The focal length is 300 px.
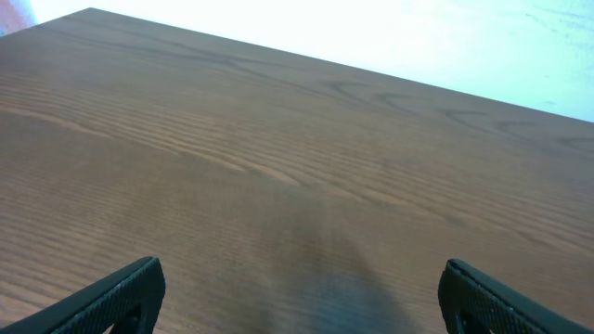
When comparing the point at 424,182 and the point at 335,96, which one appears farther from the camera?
the point at 335,96

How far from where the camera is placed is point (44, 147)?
1.021 ft

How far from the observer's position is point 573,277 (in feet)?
0.95

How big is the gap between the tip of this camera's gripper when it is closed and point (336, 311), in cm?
16.1

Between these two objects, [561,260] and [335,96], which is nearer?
[561,260]

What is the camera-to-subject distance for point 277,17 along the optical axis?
1.873 ft

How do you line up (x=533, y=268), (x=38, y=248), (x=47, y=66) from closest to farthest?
(x=38, y=248) < (x=533, y=268) < (x=47, y=66)

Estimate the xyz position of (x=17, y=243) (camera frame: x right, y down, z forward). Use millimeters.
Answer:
(-221, 59, 234)

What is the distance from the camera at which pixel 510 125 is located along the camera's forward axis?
19.83 inches

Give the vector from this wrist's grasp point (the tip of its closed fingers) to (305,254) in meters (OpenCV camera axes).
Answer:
(0.007, 0.043, 0.171)

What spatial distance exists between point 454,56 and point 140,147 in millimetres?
545

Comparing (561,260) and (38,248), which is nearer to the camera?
(38,248)

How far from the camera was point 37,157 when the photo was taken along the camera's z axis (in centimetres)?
30.0

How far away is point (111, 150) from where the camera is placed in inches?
12.70

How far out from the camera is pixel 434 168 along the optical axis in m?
0.39

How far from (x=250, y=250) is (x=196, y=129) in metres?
0.18

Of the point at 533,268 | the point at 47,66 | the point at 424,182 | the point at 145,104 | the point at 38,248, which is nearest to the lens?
the point at 38,248

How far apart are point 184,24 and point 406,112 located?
1.551 ft

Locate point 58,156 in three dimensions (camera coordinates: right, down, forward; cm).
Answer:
(-24.6, -1.2, 30.6)

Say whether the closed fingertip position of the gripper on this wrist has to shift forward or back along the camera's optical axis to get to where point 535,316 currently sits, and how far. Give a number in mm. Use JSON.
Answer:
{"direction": "back", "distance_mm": 35}

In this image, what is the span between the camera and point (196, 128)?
1.224 ft

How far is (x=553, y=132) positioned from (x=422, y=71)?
24.3 centimetres

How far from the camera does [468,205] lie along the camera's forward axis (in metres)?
0.34

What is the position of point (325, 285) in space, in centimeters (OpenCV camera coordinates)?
(2.1, 9.7, 24.7)

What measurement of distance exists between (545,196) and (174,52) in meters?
0.59

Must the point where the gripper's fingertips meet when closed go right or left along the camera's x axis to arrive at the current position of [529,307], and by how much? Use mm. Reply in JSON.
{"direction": "right", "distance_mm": 50}

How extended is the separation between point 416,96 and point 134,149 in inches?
17.72
